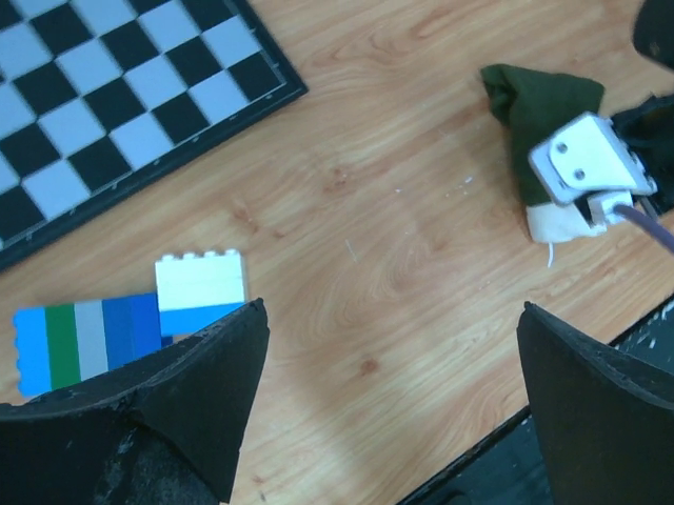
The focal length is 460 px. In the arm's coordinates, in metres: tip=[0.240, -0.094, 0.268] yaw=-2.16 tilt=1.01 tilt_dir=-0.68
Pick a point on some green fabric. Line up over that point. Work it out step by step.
Green fabric: at (538, 99)
Where the gripper would land: (346, 307)
Error right in the image ≈ 0.169 m
Error up in the image ≈ 0.194 m
Image right, in the arm's axes = (cos(yaw), sin(yaw)) = (cos(-2.16), sin(-2.16)) = (-0.556, -0.831)
Image up, in the arm's axes = (-sin(yaw), cos(yaw)) = (0.831, -0.556)
Move = error right × image right + error up × image up = 0.169 × (-0.556, -0.831) + 0.194 × (0.831, -0.556) = (0.067, -0.248) m
New position = tip + move = (0.240, -0.094) + (0.067, -0.248) = (0.307, -0.342) m
Distance to move = √(0.067² + (-0.248)²) = 0.257 m
Lined up before moving (within 0.02 m)? 0.257 ≥ 0.02, so no
